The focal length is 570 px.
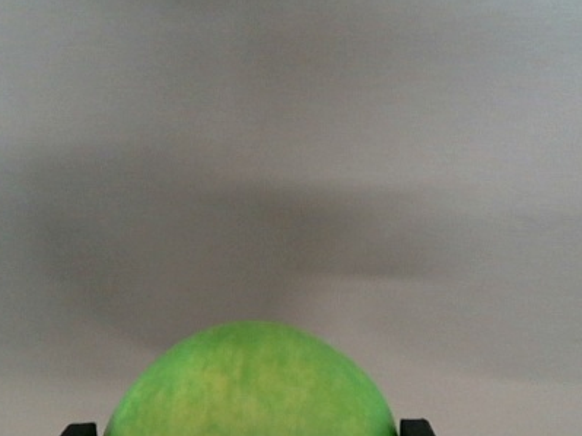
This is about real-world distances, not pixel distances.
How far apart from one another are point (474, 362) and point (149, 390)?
165 millimetres

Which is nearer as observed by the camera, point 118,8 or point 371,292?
point 118,8

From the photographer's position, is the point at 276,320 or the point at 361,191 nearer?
the point at 361,191

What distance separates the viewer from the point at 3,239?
0.829ft

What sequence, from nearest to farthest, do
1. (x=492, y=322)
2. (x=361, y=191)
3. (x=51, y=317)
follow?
(x=361, y=191)
(x=492, y=322)
(x=51, y=317)

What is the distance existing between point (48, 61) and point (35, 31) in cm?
1.1

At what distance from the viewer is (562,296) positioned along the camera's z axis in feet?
0.752

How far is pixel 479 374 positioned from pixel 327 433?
15.2 cm

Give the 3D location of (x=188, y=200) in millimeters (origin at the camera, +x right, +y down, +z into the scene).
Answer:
(-42, -7, 231)

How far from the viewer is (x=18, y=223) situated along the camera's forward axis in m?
0.248

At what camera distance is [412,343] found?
25.0 cm

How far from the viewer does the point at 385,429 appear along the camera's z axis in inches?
5.42

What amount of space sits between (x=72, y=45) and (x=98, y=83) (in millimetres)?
16

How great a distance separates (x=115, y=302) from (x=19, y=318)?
0.178ft

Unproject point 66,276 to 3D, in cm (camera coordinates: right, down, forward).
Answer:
(-10.3, 2.7, 25.8)

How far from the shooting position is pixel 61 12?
0.202m

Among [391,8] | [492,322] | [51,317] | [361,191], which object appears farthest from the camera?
[51,317]

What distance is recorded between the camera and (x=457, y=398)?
0.858 feet

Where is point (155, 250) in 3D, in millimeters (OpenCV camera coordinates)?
(-59, 14, 245)

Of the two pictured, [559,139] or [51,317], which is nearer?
[559,139]

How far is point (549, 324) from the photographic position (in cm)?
23.6

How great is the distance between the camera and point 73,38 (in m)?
0.206

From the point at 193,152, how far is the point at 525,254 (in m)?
0.137
